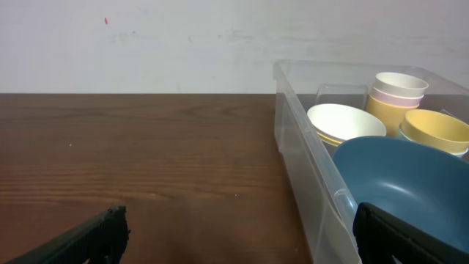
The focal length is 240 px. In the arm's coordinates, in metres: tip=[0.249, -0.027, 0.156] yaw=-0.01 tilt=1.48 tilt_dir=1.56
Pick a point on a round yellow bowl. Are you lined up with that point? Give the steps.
Round yellow bowl: pixel (430, 134)
Where the gripper would land if lowered vertically: below the image
Offset right in the image ≈ 0.230 m
Offset up in the image ≈ 0.171 m
Image right, in the arm's axes = (cos(yaw), sin(yaw)) = (cos(-0.01), sin(-0.01)) = (1.000, -0.010)
Image up, in the arm's axes = (-sin(yaw), cos(yaw)) = (0.010, 1.000)
Move = offset right · image right + offset up · image up = 0.230 · (1.000, -0.010) + 0.171 · (0.010, 1.000) = (0.232, 0.169) m
Target = tip + move = (0.249, -0.027) + (0.232, 0.169) = (0.481, 0.142) m
Length of the move = √(0.232² + 0.169²) = 0.287 m
Lined up (within 0.02 m)? 0.287 ≥ 0.02, so no
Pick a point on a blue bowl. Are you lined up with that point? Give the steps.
Blue bowl: pixel (403, 176)
Where the gripper would land if lowered vertically: below the image
Offset right in the image ≈ 0.208 m
Offset up in the image ≈ 0.152 m
Image right, in the arm's axes = (cos(yaw), sin(yaw)) = (cos(-0.01), sin(-0.01)) = (1.000, -0.010)
Image up, in the arm's axes = (-sin(yaw), cos(yaw)) = (0.010, 1.000)
Move = offset right · image right + offset up · image up = 0.208 · (1.000, -0.010) + 0.152 · (0.010, 1.000) = (0.210, 0.150) m
Target = tip + move = (0.249, -0.027) + (0.210, 0.150) = (0.459, 0.123) m
Length of the move = √(0.210² + 0.150²) = 0.258 m
Lined up (within 0.02 m)? 0.258 ≥ 0.02, so no
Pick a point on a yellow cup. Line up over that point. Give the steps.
Yellow cup: pixel (390, 113)
Where the gripper would land if lowered vertically: below the image
Offset right in the image ≈ 0.251 m
Offset up in the image ≈ 0.277 m
Image right, in the arm's axes = (cos(yaw), sin(yaw)) = (cos(-0.01), sin(-0.01)) = (1.000, -0.010)
Image up, in the arm's axes = (-sin(yaw), cos(yaw)) = (0.010, 1.000)
Move = offset right · image right + offset up · image up = 0.251 · (1.000, -0.010) + 0.277 · (0.010, 1.000) = (0.254, 0.274) m
Target = tip + move = (0.249, -0.027) + (0.254, 0.274) = (0.503, 0.247) m
Length of the move = √(0.254² + 0.274²) = 0.374 m
Lined up already (within 0.02 m)? 0.374 ≥ 0.02, so no
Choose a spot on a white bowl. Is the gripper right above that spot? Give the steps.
White bowl: pixel (399, 84)
Where the gripper would land if lowered vertically: below the image
Offset right in the image ≈ 0.276 m
Offset up in the image ≈ 0.316 m
Image right, in the arm's axes = (cos(yaw), sin(yaw)) = (cos(-0.01), sin(-0.01)) = (1.000, -0.010)
Image up, in the arm's axes = (-sin(yaw), cos(yaw)) = (0.010, 1.000)
Move = offset right · image right + offset up · image up = 0.276 · (1.000, -0.010) + 0.316 · (0.010, 1.000) = (0.279, 0.313) m
Target = tip + move = (0.249, -0.027) + (0.279, 0.313) = (0.528, 0.286) m
Length of the move = √(0.279² + 0.313²) = 0.419 m
Lined up (within 0.02 m)? 0.419 ≥ 0.02, so no
